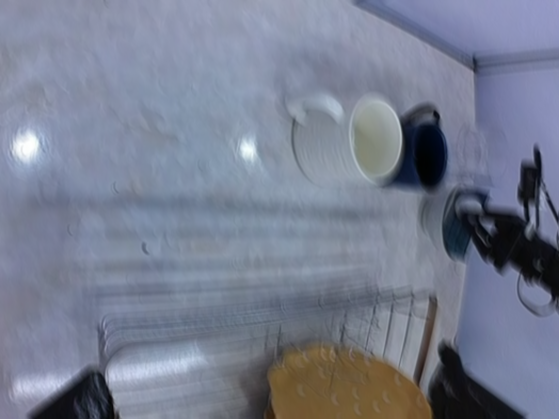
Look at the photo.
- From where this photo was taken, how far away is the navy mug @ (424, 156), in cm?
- That's 49.1 cm.
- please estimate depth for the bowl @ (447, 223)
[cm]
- About 53.5 cm.
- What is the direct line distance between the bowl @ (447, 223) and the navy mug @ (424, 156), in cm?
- About 11.8 cm, straight-line.
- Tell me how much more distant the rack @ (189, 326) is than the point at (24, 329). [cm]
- Close to 10.0 cm.
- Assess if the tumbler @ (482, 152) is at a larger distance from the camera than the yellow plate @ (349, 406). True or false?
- True.
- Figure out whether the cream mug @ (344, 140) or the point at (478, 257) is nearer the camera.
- It looks like the cream mug @ (344, 140) is nearer.
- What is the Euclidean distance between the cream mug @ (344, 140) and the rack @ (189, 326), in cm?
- About 24.5 cm, straight-line.
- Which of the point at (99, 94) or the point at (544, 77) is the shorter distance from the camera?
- The point at (99, 94) is closer to the camera.
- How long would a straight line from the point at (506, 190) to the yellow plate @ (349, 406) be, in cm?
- Just about 60.9 cm.
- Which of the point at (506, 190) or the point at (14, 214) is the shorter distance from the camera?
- The point at (14, 214) is closer.
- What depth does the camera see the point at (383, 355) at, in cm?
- I'd estimate 57.5 cm.
